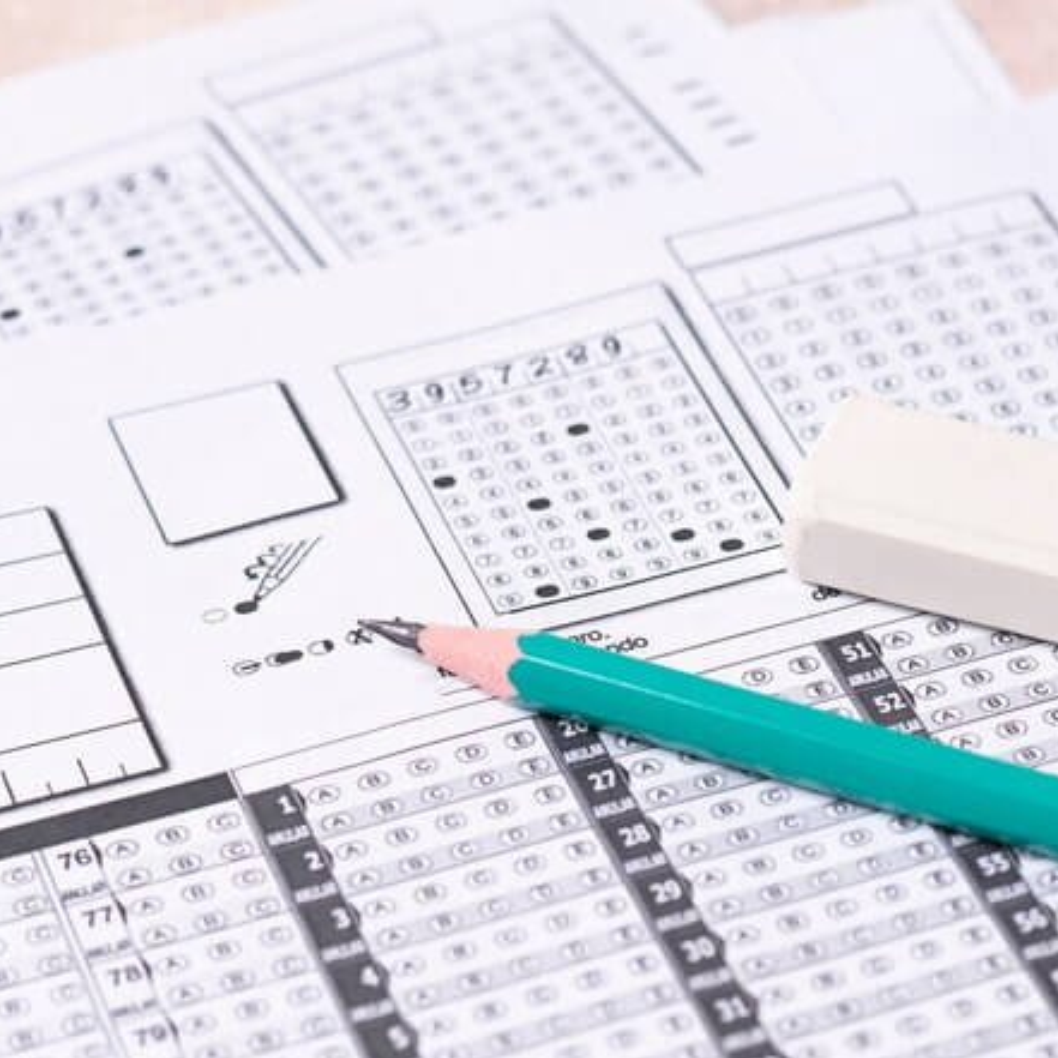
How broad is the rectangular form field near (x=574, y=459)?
3.0 cm
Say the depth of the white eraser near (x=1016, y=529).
34.8 cm
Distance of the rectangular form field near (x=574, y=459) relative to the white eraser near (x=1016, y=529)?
4.7 cm
